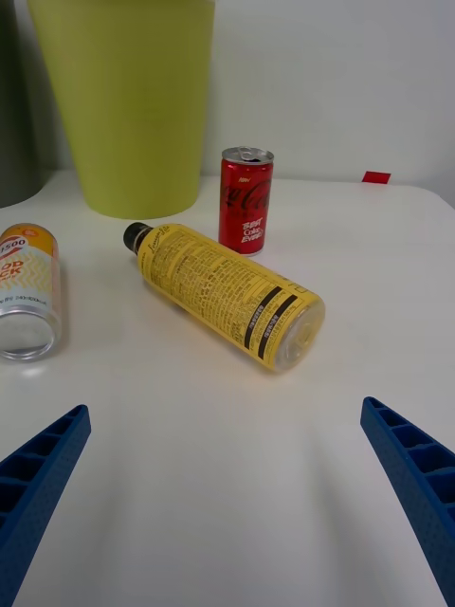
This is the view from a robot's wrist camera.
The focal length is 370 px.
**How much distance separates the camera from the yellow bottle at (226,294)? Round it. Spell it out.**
eleven inches

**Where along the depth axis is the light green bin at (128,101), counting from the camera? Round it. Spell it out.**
fifteen inches

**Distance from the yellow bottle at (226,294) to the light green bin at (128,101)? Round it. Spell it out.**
ten inches

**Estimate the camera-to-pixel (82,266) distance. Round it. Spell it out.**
fifteen inches

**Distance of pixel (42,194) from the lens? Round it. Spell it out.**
twenty-one inches

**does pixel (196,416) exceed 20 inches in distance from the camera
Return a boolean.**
false

